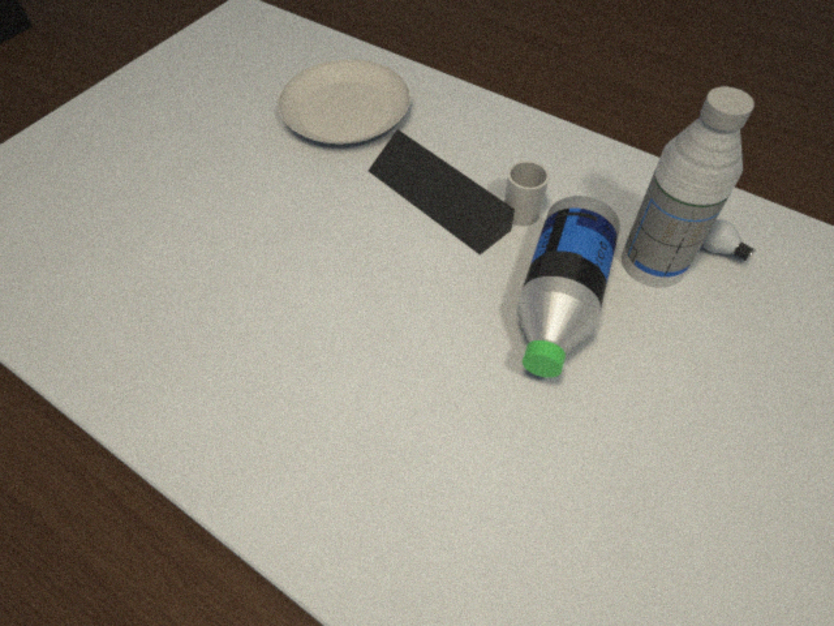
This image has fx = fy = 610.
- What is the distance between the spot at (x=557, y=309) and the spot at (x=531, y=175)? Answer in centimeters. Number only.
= 16.9
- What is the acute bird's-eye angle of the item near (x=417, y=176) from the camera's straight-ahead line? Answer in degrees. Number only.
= 42
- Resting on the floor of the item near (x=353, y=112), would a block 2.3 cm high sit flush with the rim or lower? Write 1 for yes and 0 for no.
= 0
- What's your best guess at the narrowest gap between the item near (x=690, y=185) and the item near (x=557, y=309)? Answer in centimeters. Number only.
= 1.0
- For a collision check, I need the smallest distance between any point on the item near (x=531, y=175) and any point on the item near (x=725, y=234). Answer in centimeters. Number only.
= 14.3
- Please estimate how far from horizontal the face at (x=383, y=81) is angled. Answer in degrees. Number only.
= 32
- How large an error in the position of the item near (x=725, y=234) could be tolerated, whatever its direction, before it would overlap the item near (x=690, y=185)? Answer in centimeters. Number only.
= 1.6
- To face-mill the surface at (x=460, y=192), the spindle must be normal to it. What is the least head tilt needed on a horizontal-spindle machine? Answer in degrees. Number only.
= 57
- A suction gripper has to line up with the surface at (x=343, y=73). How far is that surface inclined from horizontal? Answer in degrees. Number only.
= 32
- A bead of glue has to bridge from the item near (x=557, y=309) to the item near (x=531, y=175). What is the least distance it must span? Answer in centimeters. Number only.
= 1.8
